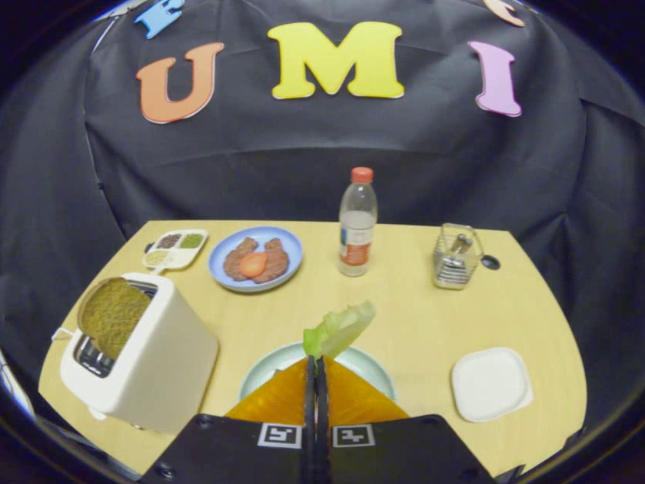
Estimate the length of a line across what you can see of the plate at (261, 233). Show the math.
Real span ~ 20.4 cm
Opposite edges: (209, 267), (302, 251)
Apparent span = sqrt((302 - 209)**2 + (267 - 251)**2) = 94 px
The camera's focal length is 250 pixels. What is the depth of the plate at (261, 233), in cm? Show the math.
Distance = focal length * real span / apparent span = 250 * 20.4 / 94 = 54.3 cm
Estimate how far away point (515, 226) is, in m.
0.71
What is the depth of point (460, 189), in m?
0.68
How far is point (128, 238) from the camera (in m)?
0.77
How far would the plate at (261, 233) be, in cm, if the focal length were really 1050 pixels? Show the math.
Distance = focal length * real span / apparent span = 1050 * 20.4 / 94 = 227.9 cm
